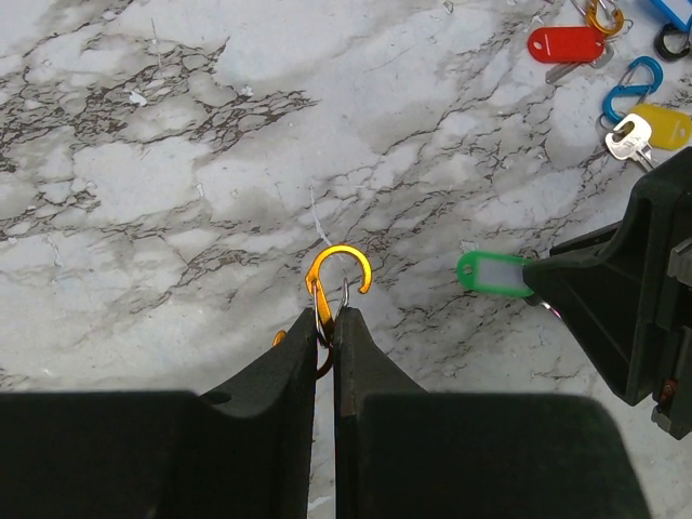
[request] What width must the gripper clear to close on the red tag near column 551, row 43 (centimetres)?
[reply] I'd say 2.1 centimetres.
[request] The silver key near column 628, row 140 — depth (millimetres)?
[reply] Its depth is about 254 millimetres.
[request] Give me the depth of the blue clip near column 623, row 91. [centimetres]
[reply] About 25.8 centimetres.
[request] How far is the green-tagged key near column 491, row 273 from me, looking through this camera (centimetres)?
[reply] Looks like 23.5 centimetres.
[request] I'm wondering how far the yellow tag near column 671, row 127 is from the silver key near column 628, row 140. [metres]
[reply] roughly 0.032 metres
